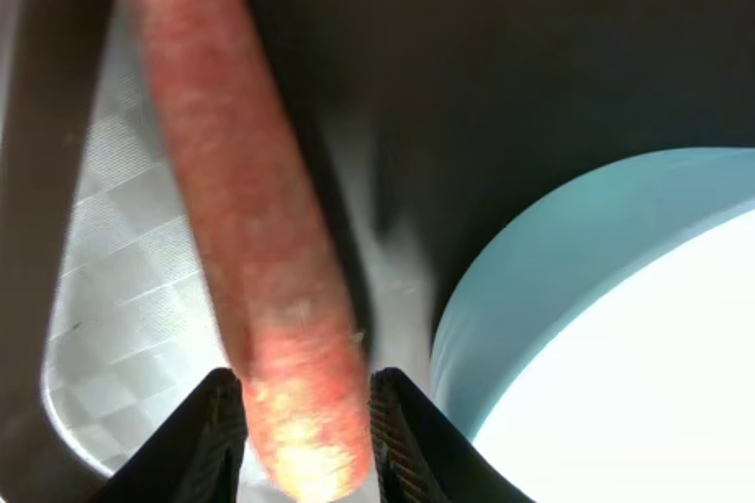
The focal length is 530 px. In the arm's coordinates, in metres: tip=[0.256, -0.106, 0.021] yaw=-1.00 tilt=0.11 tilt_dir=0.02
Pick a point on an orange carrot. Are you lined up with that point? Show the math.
Orange carrot: at (249, 192)
Where the gripper would land: (295, 396)
Error right in the picture: about -0.008 m
Error up in the picture: about 0.037 m
Picture right, in the arm's axes = (cos(yaw), sin(yaw)) = (cos(-1.00), sin(-1.00)) = (0.540, -0.841)
Picture up, in the arm's axes = (-sin(yaw), cos(yaw)) = (0.841, 0.540)
Move = error right * picture right + error up * picture up = -0.008 * (0.540, -0.841) + 0.037 * (0.841, 0.540) = (0.027, 0.027) m
Goal = tip + move = (0.256, -0.106) + (0.027, 0.027) = (0.283, -0.079) m
Length of the move = sqrt(0.027^2 + 0.027^2) = 0.038 m
Lined up (within 0.02 m)? 0.038 >= 0.02, so no
